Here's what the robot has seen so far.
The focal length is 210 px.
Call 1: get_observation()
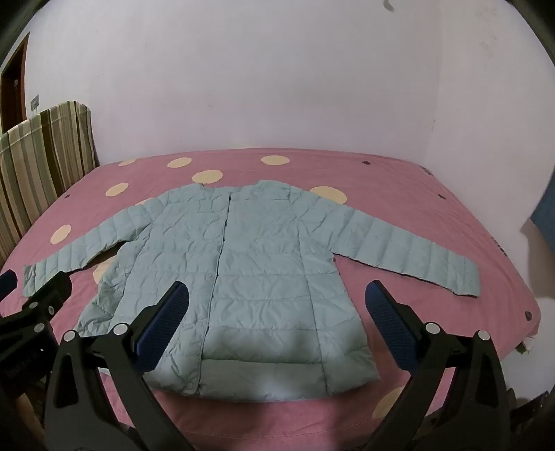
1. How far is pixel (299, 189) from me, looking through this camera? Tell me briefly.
About 569 millimetres.
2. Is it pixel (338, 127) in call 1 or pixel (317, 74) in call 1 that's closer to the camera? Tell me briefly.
Pixel (317, 74) in call 1 is the nearer one.
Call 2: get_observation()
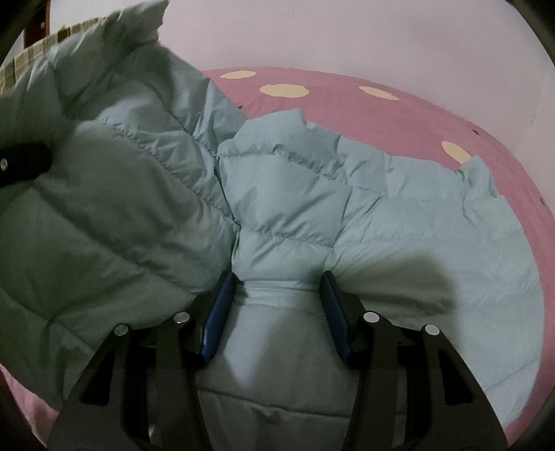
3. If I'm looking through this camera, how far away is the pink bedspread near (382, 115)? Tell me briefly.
Looks like 303 millimetres.
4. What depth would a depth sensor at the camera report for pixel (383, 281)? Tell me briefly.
It's about 108 millimetres away.
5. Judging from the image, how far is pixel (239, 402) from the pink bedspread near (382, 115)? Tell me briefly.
Approximately 404 millimetres.
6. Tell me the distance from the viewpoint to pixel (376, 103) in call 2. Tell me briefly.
Close to 338 millimetres.
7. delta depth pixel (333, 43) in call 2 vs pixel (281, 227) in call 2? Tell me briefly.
Pixel (333, 43) in call 2 is 359 millimetres farther back.
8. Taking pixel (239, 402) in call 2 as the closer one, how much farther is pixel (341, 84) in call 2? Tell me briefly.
Approximately 337 millimetres.
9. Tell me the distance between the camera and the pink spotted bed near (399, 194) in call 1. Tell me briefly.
That's 610 millimetres.
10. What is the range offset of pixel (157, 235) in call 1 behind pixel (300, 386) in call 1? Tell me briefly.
That's about 220 millimetres.
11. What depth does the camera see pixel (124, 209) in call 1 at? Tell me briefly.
I'd estimate 483 millimetres.
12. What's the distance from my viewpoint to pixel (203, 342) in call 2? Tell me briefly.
That's 65 millimetres.
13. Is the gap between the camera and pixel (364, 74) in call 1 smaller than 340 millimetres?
no
